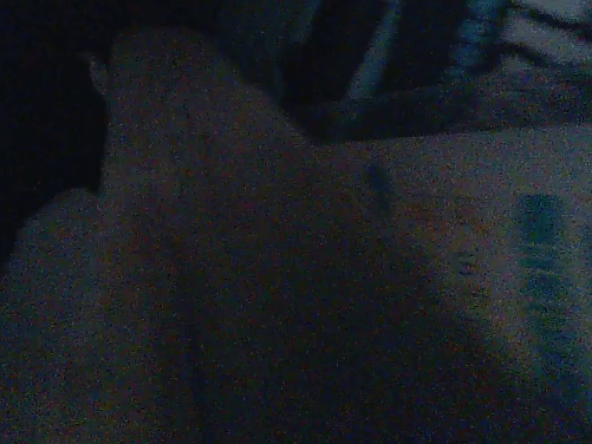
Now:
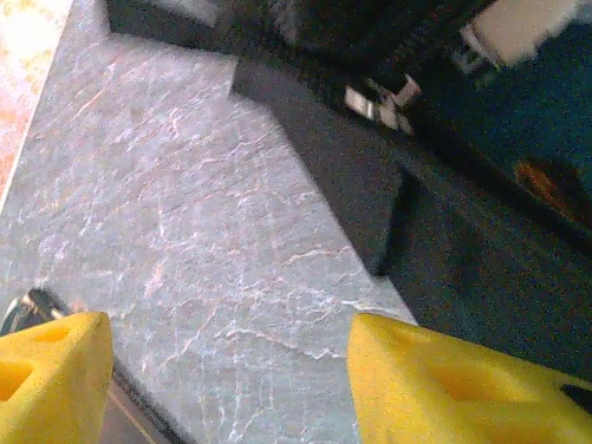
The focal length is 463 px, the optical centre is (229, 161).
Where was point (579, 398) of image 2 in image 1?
on the gripper
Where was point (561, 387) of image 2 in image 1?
on the gripper
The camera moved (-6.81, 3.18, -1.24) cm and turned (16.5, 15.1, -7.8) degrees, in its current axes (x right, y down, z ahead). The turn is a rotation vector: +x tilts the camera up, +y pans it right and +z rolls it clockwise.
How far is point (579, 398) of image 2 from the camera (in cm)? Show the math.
Same point in image 1: it moves with the camera, so can't triangulate
Estimated depth ≈ 6.1 cm
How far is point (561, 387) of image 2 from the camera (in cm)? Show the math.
Same point in image 1: it moves with the camera, so can't triangulate
Estimated depth ≈ 6.3 cm
